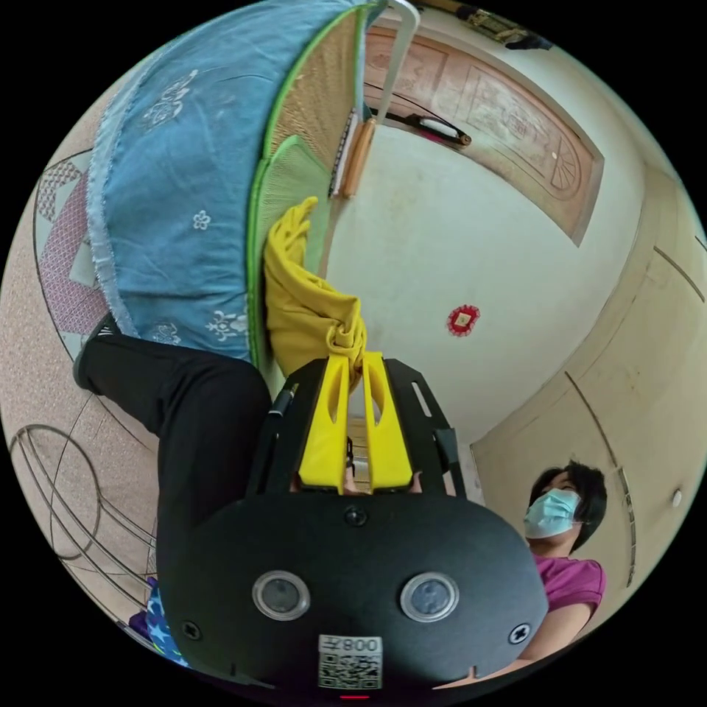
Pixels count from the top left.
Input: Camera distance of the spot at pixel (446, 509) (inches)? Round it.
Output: The depth is 2 inches.
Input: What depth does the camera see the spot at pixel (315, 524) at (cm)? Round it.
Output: About 4 centimeters.
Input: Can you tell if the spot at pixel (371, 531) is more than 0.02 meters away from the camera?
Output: yes
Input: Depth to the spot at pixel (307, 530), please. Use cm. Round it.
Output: It's 4 centimeters away.
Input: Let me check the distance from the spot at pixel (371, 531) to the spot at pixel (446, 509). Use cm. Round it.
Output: Estimated: 2 centimeters.
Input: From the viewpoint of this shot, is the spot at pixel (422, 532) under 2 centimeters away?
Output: no
